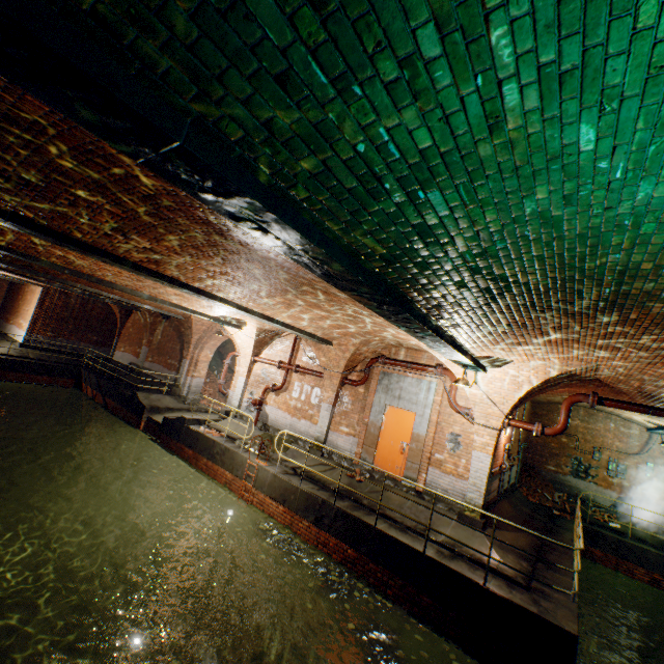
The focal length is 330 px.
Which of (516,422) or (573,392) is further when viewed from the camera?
(573,392)

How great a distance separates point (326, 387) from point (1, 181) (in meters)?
9.88

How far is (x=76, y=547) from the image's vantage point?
12.2 meters

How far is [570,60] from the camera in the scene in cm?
141

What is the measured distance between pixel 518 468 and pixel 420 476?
8.01 m

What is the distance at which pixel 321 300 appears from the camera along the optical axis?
23.5 ft

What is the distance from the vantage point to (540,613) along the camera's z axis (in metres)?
6.06

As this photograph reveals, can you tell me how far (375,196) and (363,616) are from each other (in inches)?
364

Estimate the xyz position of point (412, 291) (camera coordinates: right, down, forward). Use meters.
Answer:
(0.98, -0.50, 4.05)

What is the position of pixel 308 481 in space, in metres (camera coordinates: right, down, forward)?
(-0.71, 4.57, 10.12)

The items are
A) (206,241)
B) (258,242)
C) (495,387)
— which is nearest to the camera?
(258,242)

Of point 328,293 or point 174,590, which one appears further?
point 174,590

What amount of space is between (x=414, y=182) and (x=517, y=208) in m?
0.80

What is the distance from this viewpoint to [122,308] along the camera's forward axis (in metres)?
23.2

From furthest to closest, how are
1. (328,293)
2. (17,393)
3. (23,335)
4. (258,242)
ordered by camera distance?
1. (23,335)
2. (17,393)
3. (328,293)
4. (258,242)

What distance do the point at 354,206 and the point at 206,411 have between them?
17.5m

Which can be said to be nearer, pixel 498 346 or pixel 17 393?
pixel 498 346

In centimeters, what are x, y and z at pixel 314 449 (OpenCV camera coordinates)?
(-61, 423, 1191)

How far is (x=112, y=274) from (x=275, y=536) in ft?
28.8

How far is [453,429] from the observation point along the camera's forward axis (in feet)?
31.9

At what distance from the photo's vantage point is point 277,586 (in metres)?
9.17

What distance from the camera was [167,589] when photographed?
10742 millimetres

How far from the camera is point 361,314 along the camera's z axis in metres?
7.48
